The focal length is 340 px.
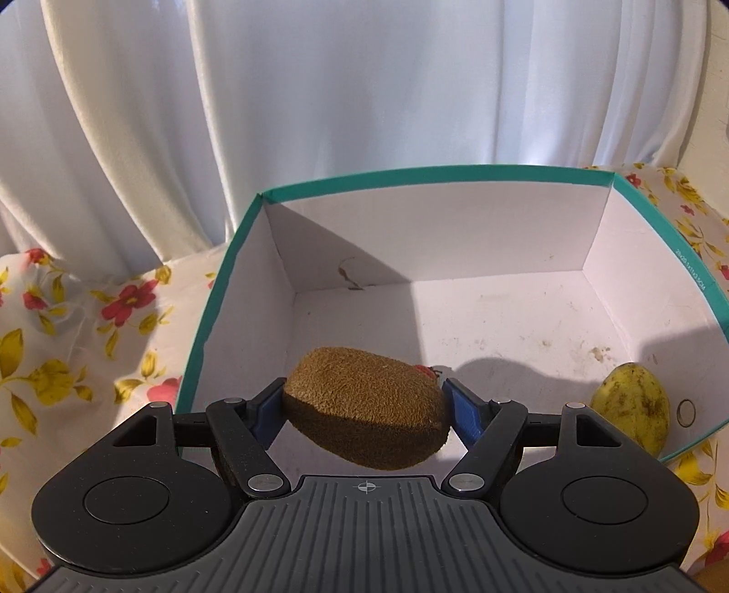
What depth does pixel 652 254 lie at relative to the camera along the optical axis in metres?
0.181

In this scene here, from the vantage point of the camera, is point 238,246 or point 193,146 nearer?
point 238,246

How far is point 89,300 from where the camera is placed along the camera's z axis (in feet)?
1.061

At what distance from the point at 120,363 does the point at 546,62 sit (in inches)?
22.24

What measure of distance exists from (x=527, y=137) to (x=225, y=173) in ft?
1.169

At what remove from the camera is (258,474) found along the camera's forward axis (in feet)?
0.208

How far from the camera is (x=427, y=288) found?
0.955ft

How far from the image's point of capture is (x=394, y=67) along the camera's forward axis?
0.911 feet

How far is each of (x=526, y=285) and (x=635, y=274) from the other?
10.2 centimetres

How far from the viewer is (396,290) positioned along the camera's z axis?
0.966ft

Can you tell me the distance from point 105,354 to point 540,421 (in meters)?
0.384

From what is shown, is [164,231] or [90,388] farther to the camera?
[164,231]

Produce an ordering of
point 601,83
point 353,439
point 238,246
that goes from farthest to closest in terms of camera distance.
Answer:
point 601,83 > point 238,246 > point 353,439

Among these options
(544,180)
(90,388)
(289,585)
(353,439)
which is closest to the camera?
(289,585)

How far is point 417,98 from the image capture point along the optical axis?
0.310 meters

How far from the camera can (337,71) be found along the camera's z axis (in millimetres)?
267

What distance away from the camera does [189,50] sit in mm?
211

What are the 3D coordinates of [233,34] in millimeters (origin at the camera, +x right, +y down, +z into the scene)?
(-109, -222, 203)

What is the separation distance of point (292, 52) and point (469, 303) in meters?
0.271

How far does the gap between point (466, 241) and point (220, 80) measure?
25.2cm

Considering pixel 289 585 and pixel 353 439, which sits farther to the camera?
pixel 353 439

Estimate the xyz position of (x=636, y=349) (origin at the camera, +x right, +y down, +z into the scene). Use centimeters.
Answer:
(21.7, 3.8, 20.7)

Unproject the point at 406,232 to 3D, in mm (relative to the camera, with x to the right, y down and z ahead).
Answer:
(32, -53, 260)
